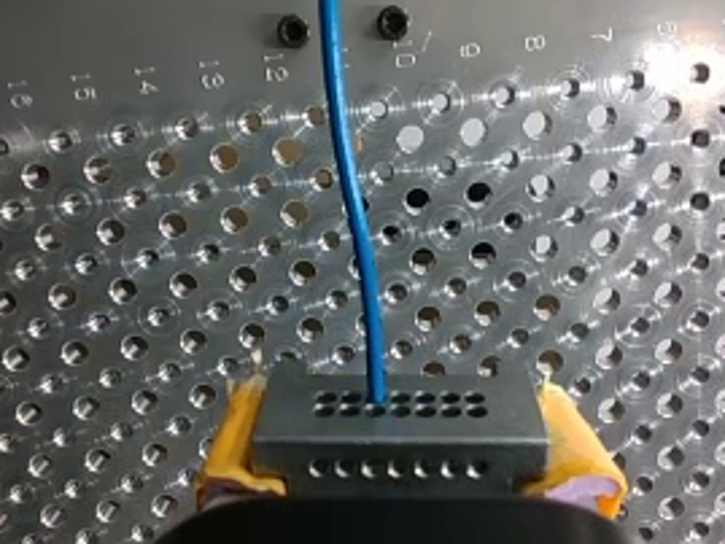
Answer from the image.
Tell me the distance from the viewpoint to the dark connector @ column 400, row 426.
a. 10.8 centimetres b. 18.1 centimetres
a

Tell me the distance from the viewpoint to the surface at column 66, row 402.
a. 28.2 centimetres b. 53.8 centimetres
a

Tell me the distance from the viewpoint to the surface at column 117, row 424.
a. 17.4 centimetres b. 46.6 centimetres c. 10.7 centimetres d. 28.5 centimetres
d

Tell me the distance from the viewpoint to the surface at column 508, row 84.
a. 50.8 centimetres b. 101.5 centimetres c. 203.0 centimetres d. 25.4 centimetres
d

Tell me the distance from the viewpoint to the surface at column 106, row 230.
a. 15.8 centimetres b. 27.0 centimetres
b

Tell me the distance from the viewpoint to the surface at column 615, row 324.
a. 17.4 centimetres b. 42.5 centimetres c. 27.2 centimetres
c

